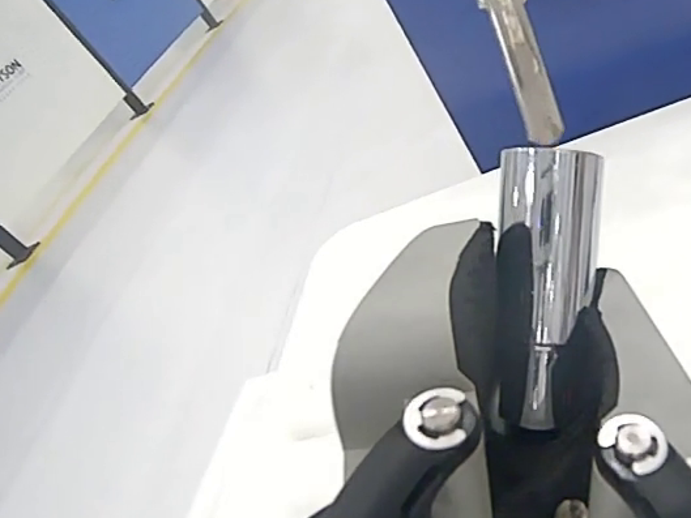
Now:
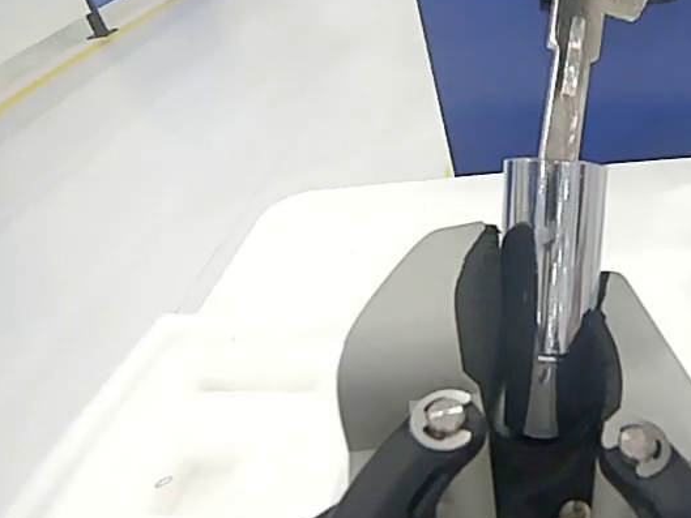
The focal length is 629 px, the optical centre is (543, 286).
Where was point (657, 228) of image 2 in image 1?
[675, 177]
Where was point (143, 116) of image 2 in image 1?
[197, 178]
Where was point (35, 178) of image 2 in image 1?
[122, 261]
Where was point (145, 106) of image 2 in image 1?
[197, 168]
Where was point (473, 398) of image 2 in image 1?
moved
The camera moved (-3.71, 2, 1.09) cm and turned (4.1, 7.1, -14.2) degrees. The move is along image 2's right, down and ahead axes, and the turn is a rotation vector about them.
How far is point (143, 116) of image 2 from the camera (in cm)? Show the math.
Same point in image 1: (197, 178)
Lens distortion: too large to triangulate
Depth by eye ≈ 259.9 cm
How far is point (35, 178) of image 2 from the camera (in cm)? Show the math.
Same point in image 1: (122, 261)
Lens distortion: too large to triangulate
Depth by eye ≈ 225.0 cm
